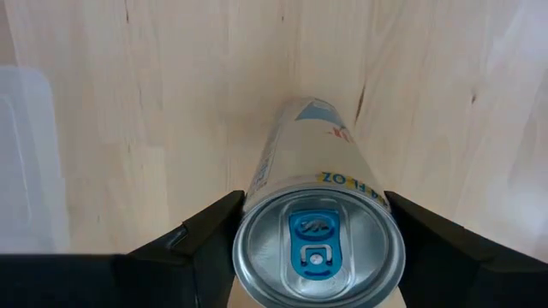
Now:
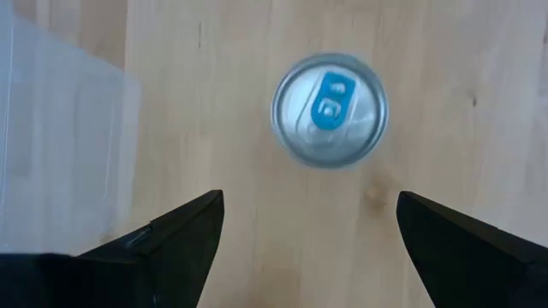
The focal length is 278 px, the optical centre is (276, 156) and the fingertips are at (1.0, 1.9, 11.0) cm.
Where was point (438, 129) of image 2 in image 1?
[431, 131]
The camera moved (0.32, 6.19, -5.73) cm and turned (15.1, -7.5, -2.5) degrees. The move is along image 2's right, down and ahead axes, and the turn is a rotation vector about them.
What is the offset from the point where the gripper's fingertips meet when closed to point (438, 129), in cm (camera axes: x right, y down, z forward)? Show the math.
In image 1: (431, 131)
Lens distortion: small
With the camera's turn undone = (431, 131) rotated by (-15.1, 7.5, 2.5) degrees = (485, 214)
Shift in y = 214 - 129 = 85 px
Pixels from centre = 214 - 156 = 58 px
Depth = (focal length · move down - pixels from centre · move ahead) / shift = (278 · 6.19 - 58 · (-5.73)) / 85 = (1720.82 - (-332.34)) / 85 = 2053.16 / 85 = 24.2 cm
Right of the camera ≈ 14.3 cm
Down from the camera ≈ -2.4 cm
Offset = (right, down, depth) - fingertips = (14.3, -2.4, 24.2) - (1.0, 1.9, 11.0) = (13.3, -4.3, 13.2) cm
If I closed now, would that point be between the fingertips? no
